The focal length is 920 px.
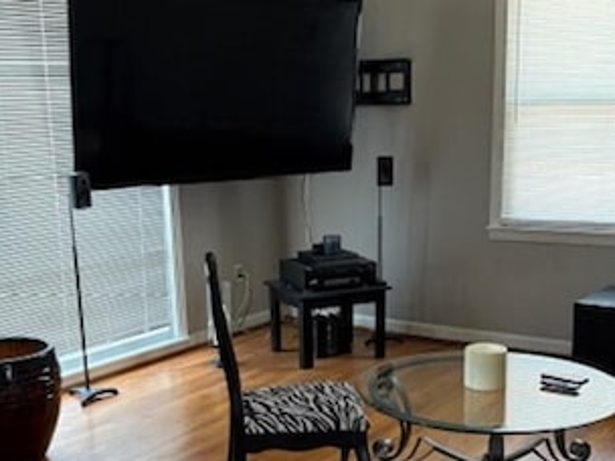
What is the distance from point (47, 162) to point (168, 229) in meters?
0.92

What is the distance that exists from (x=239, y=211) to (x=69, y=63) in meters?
1.71

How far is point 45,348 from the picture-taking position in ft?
12.6

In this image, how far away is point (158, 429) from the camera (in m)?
4.17

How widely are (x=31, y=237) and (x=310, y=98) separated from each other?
5.54 ft

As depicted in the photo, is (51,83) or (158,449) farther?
(51,83)

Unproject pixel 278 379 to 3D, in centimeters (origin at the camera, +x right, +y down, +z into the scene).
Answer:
(-16, 80, 492)

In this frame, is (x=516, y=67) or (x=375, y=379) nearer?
(x=375, y=379)

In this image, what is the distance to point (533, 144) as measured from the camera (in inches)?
204

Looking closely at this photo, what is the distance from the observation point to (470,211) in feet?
17.8

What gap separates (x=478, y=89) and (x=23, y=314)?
2770mm

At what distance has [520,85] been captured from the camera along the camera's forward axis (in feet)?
17.0

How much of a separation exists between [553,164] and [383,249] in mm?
1230

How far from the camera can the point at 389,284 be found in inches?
228

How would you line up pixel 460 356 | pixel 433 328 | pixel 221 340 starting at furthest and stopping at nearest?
pixel 433 328, pixel 460 356, pixel 221 340

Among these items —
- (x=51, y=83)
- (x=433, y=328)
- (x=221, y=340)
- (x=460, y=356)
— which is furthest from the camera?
(x=433, y=328)

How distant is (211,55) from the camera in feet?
15.9

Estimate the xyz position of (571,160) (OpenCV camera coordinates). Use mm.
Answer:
(1455, -381, 5063)

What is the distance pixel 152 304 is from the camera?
17.8 feet

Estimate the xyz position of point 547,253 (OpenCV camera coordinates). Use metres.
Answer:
(1.37, 0.13, 5.19)

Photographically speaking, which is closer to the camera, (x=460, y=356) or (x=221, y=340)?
(x=221, y=340)

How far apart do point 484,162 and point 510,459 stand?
8.08 feet

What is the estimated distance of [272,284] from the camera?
17.7 ft
